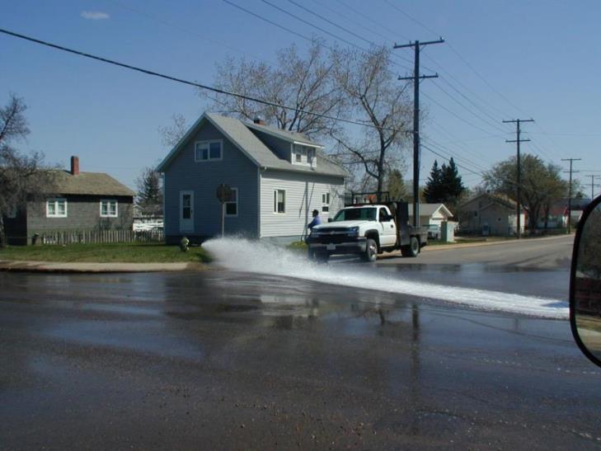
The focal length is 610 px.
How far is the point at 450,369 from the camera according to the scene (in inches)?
260

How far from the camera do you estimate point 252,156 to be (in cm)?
3175

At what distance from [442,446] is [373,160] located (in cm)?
4573

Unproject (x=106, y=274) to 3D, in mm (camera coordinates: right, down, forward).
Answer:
(-6068, 1549, 19020)

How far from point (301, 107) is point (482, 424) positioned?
47.1 meters

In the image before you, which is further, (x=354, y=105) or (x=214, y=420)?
(x=354, y=105)

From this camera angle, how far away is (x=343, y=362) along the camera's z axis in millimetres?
6961

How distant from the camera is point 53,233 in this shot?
131ft

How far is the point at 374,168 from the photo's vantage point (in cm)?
5021

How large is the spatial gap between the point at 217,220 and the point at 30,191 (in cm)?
1009

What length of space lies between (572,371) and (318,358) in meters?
2.79

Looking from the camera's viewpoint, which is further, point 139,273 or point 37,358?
point 139,273

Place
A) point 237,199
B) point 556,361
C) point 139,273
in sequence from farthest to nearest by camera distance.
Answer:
1. point 237,199
2. point 139,273
3. point 556,361

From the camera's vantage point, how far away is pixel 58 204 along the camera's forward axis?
43231 mm

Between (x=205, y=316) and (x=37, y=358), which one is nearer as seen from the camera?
(x=37, y=358)

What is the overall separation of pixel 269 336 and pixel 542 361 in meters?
3.50

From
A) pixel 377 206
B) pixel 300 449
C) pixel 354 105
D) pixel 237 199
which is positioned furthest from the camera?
pixel 354 105

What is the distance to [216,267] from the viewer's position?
20705mm

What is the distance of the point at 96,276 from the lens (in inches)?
725

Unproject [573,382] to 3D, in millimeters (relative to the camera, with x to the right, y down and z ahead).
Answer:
(2760, 1584, 6139)

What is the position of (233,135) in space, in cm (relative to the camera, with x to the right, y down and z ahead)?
(-362, -488, 3294)

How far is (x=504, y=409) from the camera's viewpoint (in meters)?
5.31

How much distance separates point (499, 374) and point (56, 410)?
4.40 m
